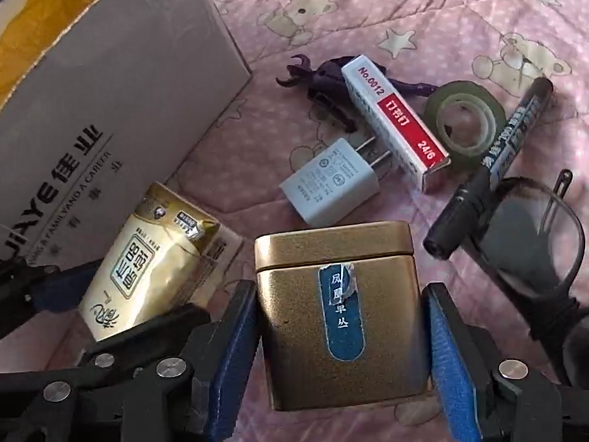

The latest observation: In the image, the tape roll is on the right.
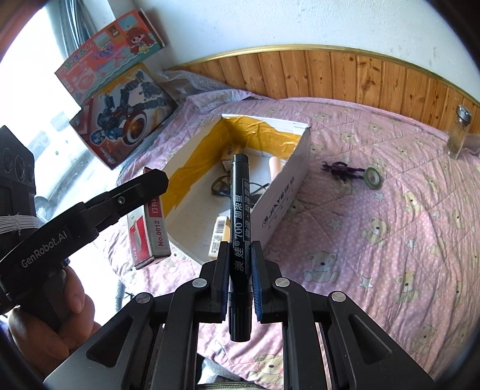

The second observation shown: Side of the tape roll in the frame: right.
